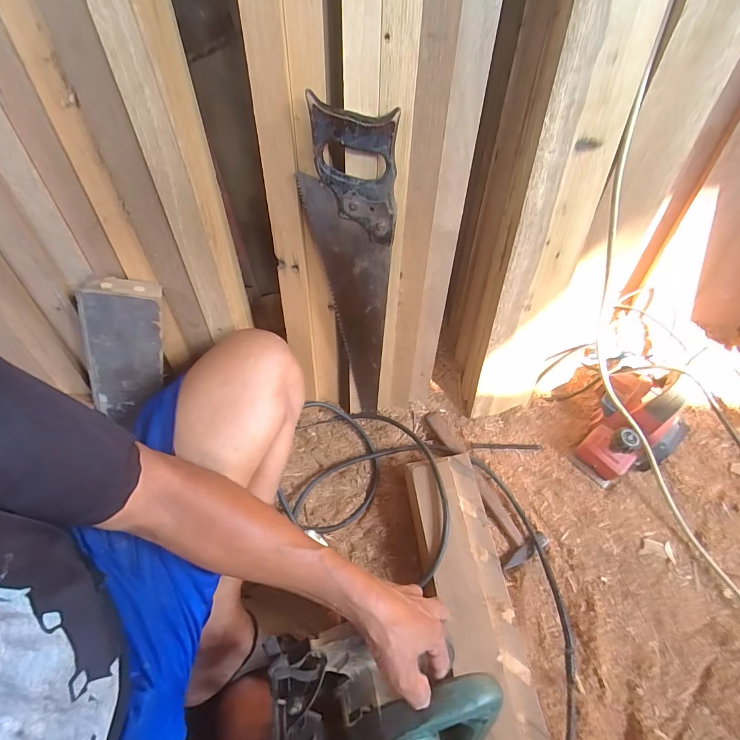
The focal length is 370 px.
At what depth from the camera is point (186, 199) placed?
38.7cm

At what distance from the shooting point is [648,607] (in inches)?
22.82

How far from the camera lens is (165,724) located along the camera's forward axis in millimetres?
347

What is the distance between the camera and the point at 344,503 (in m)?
0.65

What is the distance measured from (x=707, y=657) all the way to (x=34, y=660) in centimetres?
81.5

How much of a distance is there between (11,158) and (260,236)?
0.38 m

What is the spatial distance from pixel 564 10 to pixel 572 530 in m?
0.72

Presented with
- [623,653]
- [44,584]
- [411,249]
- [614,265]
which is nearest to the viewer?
[44,584]

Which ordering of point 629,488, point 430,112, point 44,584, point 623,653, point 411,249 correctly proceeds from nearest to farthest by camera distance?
point 44,584 → point 430,112 → point 411,249 → point 623,653 → point 629,488

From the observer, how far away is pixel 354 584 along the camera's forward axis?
0.36 m

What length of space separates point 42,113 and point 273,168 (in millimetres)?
203

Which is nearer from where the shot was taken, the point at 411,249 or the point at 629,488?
the point at 411,249

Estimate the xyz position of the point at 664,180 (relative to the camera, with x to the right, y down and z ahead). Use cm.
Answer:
(41.0, -26.4, 51.9)

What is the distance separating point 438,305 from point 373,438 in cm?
27.7

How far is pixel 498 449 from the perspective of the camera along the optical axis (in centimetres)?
69.7

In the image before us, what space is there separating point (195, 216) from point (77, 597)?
14.17 inches

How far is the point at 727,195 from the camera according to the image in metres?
0.74

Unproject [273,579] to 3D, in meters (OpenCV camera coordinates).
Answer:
(-0.093, 0.201, 0.357)

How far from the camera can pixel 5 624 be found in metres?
0.22

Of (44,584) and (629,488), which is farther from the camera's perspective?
(629,488)

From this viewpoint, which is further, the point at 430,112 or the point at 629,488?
the point at 629,488

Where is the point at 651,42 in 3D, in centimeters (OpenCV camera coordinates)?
(32.2, -37.5, 42.5)

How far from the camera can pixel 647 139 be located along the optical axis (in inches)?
19.23
